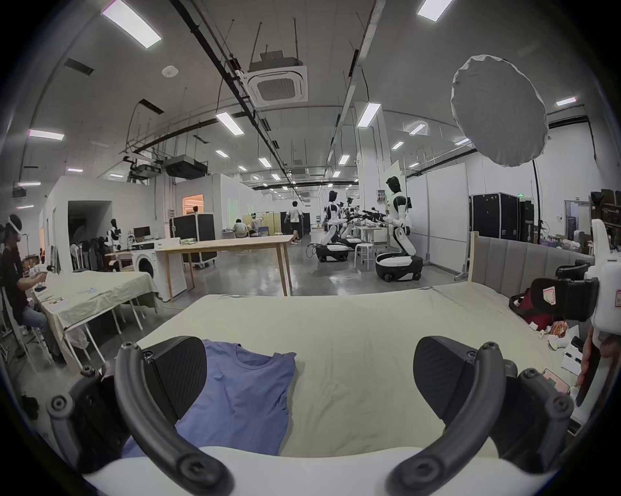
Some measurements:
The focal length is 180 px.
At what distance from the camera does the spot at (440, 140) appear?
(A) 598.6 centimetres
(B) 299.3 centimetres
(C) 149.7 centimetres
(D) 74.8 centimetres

(A) 598.6 centimetres

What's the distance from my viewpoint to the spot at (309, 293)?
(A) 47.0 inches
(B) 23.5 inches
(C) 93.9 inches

(C) 93.9 inches

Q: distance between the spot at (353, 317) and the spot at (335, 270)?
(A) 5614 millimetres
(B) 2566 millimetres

(B) 2566 millimetres

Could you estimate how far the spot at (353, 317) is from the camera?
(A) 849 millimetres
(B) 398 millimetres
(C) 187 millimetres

(A) 849 millimetres

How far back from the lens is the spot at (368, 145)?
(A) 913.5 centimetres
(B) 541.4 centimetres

(B) 541.4 centimetres

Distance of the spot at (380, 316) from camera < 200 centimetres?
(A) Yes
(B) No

(A) Yes

